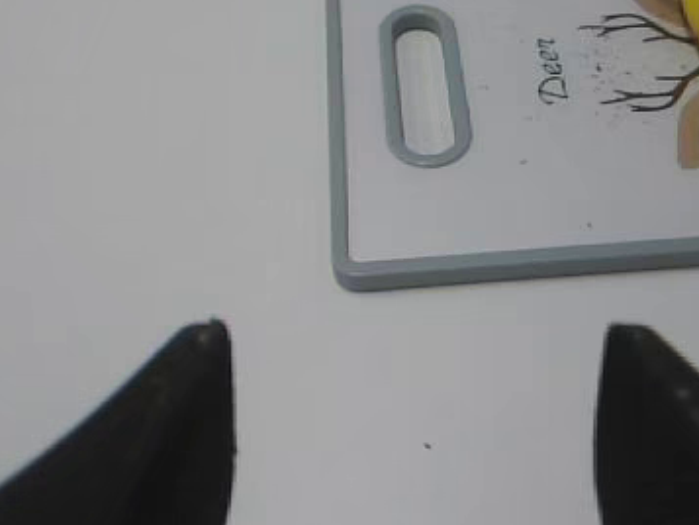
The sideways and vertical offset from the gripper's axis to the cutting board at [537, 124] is 2.4 in right and 3.2 in down.
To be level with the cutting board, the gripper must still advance 13.1 in.
